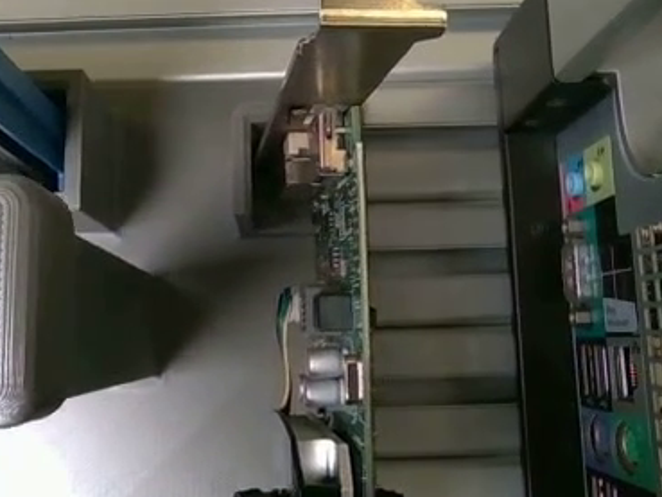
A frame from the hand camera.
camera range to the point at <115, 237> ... 217 mm
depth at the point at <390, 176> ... 228 mm
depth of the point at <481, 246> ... 226 mm
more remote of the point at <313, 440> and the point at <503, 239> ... the point at <503, 239>
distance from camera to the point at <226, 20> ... 232 mm
